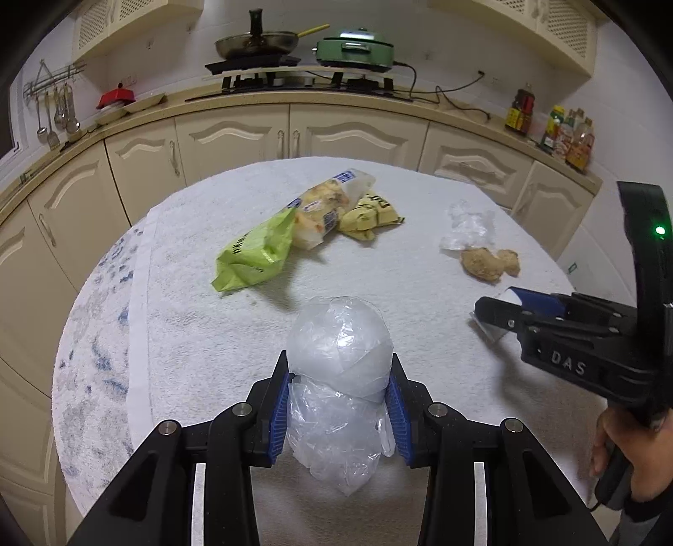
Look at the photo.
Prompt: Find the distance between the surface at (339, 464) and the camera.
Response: 9.1 centimeters.

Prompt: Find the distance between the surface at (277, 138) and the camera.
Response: 71.9 centimeters.

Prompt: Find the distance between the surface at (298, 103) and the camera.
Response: 62.9 centimeters.

